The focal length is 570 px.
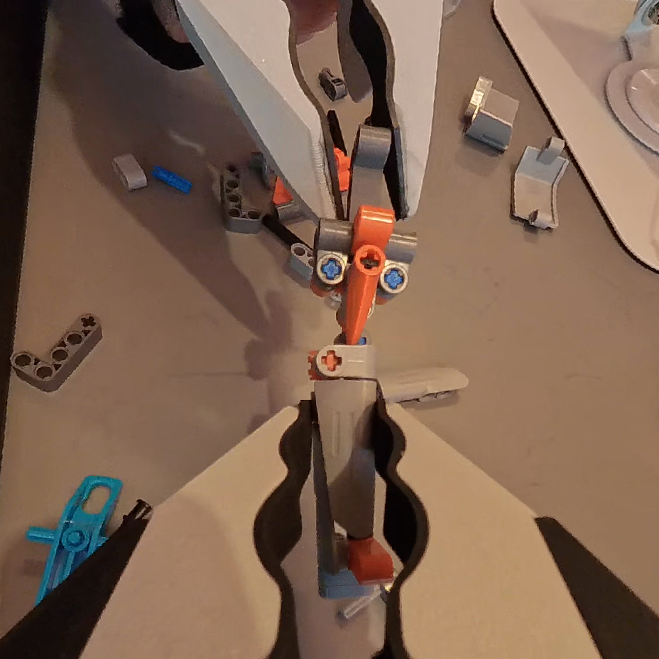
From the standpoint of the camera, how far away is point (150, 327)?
8.81 inches

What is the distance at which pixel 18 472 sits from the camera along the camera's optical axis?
0.18m

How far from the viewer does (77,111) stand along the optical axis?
27.8 centimetres

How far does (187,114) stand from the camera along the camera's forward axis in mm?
294

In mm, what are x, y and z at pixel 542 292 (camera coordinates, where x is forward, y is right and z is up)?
(283, 102, 14)

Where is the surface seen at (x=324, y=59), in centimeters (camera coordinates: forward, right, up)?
(34.3, -0.2, 13.4)

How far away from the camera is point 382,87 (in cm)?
16.2

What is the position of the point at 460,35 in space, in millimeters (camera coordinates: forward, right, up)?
(386, 78, 164)

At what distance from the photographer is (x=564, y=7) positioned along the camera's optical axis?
42.9 cm

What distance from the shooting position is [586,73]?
392 mm

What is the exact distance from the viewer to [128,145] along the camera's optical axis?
27.4 cm

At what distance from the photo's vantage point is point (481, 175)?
0.32 m
